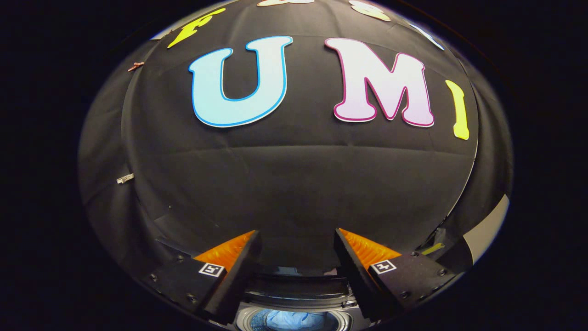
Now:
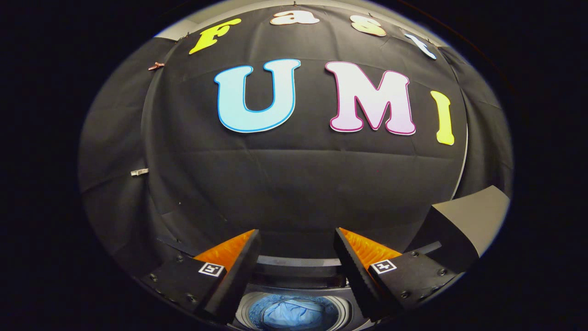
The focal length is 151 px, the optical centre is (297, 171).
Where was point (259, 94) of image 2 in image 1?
[241, 79]
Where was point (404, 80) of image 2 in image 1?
[419, 65]
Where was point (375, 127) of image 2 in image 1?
[390, 116]
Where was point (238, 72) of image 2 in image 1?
[215, 56]
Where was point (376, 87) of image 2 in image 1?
[390, 69]
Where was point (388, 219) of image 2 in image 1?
[396, 221]
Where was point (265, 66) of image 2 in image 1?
[248, 46]
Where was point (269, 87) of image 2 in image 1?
[253, 69]
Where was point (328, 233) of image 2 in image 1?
[328, 238]
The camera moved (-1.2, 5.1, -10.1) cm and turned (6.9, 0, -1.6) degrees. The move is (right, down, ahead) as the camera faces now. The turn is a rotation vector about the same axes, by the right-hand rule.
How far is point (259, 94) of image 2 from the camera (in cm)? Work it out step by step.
Match in image 1: (241, 79)
Lens distortion: too large to triangulate
Estimated depth: about 43.0 cm
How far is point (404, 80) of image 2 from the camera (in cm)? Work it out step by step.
Match in image 1: (419, 65)
Lens distortion: too large to triangulate
Estimated depth: about 37.6 cm
